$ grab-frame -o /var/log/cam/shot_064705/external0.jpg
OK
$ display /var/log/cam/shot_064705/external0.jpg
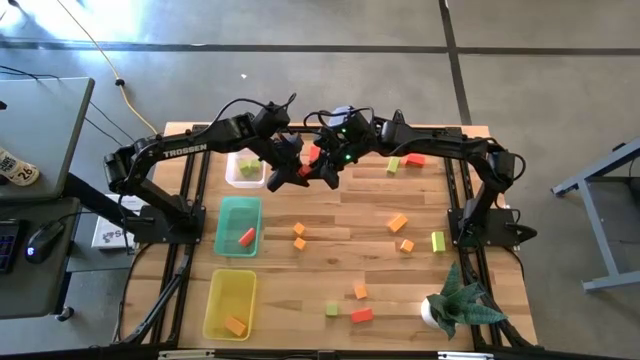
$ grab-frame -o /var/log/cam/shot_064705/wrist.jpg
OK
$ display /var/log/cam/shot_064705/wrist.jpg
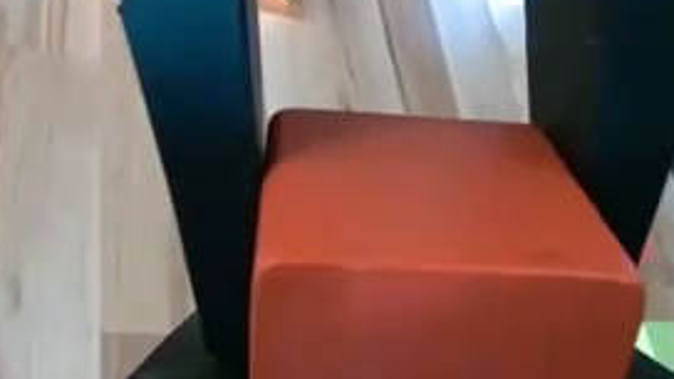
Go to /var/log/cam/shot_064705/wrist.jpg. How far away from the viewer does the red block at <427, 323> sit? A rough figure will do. Its depth is about 6 centimetres.
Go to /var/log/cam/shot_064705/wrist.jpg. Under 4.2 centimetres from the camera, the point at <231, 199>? no
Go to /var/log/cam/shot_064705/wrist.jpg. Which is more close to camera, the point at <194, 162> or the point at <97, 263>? The point at <194, 162> is in front.
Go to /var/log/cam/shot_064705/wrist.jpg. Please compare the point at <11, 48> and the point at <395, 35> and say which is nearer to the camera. That's the point at <11, 48>.
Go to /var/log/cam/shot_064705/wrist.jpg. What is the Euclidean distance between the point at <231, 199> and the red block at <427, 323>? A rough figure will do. Roughly 2 centimetres.
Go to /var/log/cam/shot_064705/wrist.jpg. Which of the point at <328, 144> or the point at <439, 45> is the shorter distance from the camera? It's the point at <328, 144>.
